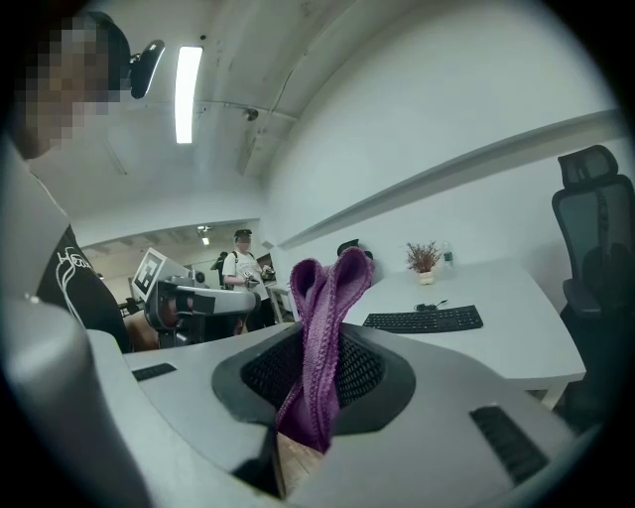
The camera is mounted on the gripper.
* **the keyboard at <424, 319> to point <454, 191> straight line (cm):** 95.7
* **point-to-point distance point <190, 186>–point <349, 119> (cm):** 281.2
